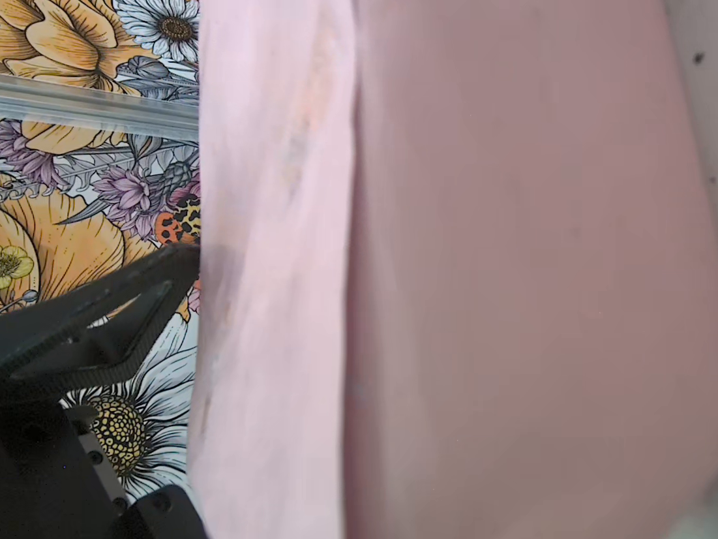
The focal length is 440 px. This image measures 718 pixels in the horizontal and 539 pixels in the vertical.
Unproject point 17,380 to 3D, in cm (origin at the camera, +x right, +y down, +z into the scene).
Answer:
(-10.2, 3.1, 16.0)

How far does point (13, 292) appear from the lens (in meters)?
0.69

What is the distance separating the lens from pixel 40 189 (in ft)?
2.38

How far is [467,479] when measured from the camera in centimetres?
5.9

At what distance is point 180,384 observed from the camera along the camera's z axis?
2.399 ft

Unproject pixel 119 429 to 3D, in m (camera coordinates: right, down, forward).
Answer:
(-0.318, 0.202, 0.693)

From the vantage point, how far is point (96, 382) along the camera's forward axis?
188 mm

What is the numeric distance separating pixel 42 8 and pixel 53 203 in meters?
0.25

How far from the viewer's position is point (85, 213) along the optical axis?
740mm

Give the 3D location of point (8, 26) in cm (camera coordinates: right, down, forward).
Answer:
(-41.9, -28.4, 62.3)

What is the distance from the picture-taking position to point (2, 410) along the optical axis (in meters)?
0.17

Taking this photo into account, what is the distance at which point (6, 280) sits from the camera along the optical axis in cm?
68.9

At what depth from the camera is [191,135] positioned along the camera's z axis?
81.3 cm

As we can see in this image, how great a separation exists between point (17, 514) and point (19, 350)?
1.80 inches
